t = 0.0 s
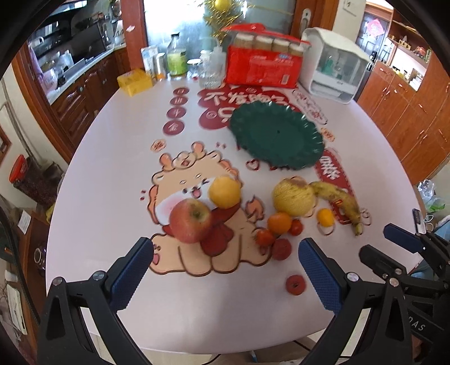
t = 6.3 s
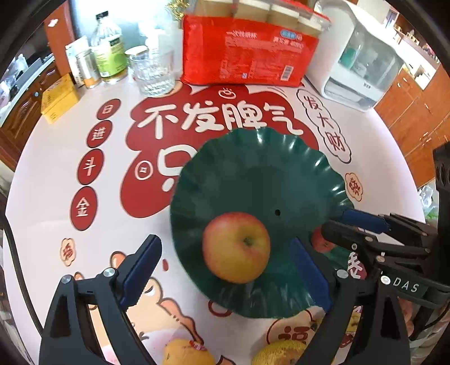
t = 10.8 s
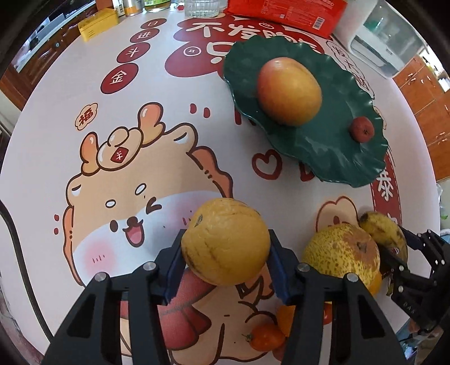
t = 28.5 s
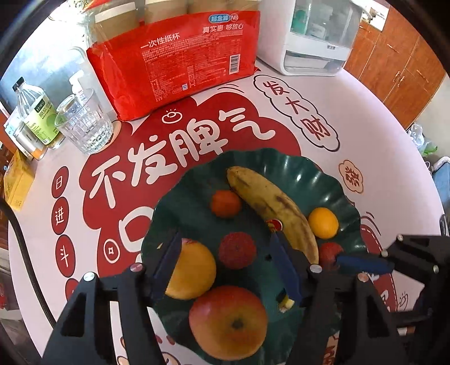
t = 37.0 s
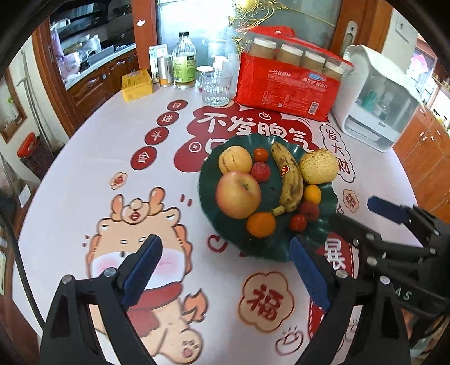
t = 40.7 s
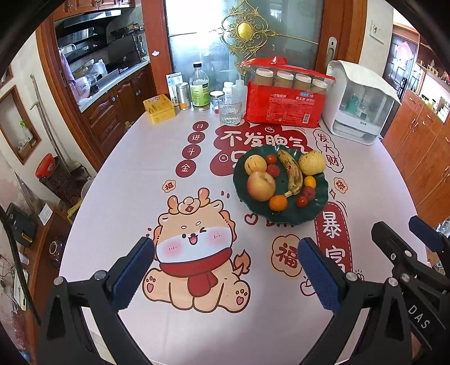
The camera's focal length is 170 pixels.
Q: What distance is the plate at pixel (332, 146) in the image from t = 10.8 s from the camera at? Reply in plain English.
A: The plate at pixel (332, 146) in the image from t = 10.8 s lies at roughly 15.8 centimetres from the camera.
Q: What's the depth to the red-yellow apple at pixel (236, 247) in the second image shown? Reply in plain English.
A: The red-yellow apple at pixel (236, 247) in the second image shown lies at roughly 12.9 centimetres from the camera.
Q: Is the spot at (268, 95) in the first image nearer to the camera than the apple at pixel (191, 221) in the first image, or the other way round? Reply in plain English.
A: Looking at the apple at pixel (191, 221) in the first image and the spot at (268, 95) in the first image, what sits nearer the lens is the apple at pixel (191, 221) in the first image.
